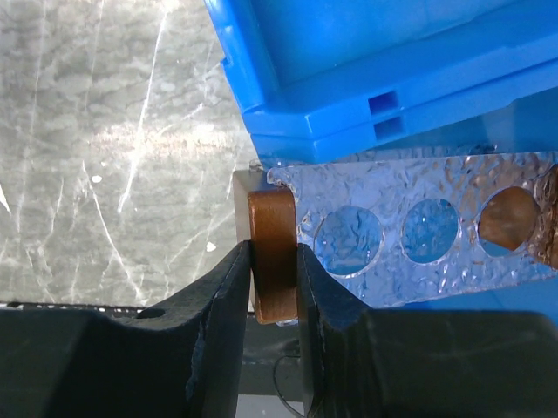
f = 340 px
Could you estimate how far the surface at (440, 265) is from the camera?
18.3cm
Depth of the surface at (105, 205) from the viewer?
28.5cm
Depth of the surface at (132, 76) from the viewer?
23.9cm
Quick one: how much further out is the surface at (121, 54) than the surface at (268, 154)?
4.5cm
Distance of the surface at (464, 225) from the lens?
18.4cm
